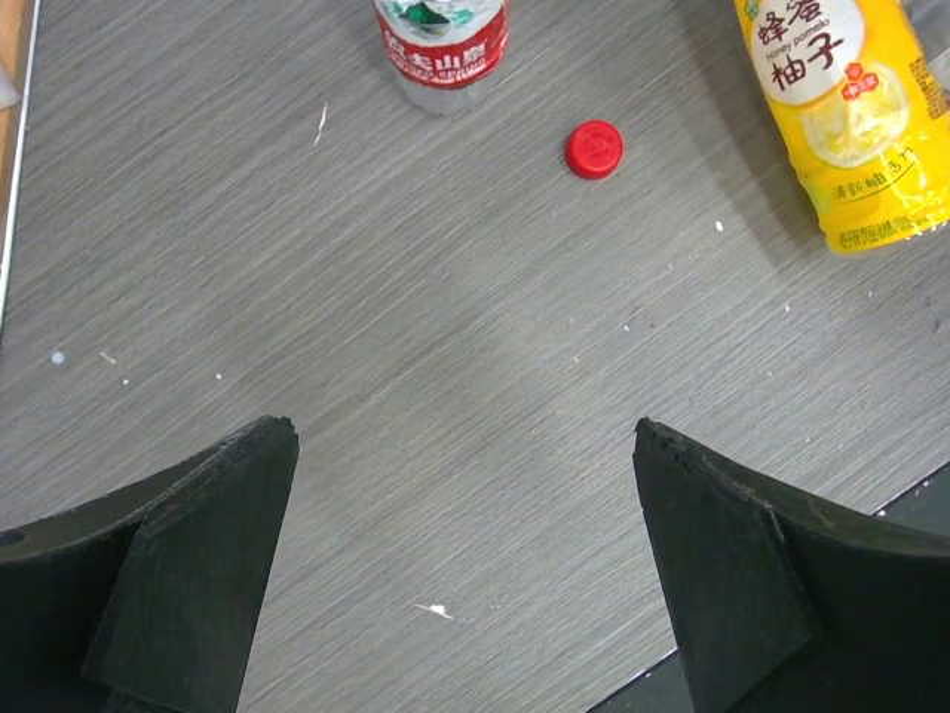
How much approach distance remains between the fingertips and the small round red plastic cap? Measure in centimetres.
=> 21.9 cm.
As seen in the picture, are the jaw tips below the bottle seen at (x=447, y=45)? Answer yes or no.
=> Yes.
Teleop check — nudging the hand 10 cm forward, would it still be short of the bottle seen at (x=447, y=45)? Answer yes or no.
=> Yes.
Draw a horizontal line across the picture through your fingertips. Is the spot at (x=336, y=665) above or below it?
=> Below.
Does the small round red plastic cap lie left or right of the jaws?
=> Right.
